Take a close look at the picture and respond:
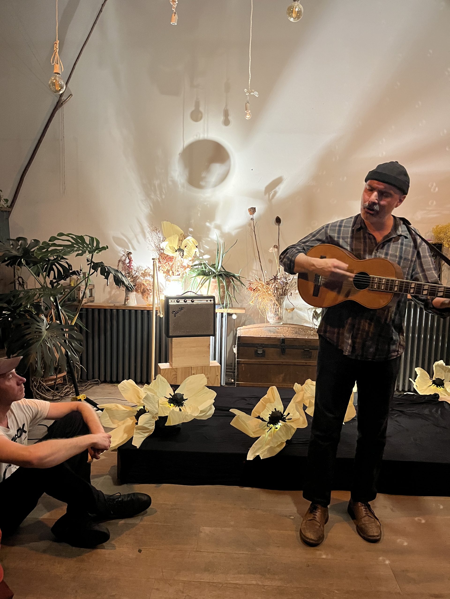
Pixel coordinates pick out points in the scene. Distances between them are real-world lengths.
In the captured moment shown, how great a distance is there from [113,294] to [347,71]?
307 cm

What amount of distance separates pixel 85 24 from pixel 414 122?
126 inches

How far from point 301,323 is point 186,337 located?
1.31 metres

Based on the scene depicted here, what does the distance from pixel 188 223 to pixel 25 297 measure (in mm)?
1881

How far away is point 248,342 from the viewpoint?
140 inches

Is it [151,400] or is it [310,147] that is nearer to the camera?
[151,400]

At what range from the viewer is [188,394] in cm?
242

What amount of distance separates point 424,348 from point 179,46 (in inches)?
143

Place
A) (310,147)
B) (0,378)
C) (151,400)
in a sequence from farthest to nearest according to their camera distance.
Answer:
1. (310,147)
2. (151,400)
3. (0,378)

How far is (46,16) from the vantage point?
393cm

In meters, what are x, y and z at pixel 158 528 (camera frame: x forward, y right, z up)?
(1.81, -0.29, -0.99)

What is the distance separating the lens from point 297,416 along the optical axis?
7.27 ft

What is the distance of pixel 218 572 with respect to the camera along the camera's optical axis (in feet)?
5.13

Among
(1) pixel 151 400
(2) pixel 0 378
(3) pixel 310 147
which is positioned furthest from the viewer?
(3) pixel 310 147

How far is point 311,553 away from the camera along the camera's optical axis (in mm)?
1675

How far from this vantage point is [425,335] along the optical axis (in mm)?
3898

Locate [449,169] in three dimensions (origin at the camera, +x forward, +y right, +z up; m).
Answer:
(3.97, 2.12, 1.23)

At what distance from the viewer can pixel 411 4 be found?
12.6ft

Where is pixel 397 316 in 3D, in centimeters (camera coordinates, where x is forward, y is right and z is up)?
(166, 68, -7)

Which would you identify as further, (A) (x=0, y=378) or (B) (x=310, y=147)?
(B) (x=310, y=147)

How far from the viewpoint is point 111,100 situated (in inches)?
156

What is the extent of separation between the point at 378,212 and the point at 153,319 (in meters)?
2.06

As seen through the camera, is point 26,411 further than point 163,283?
No
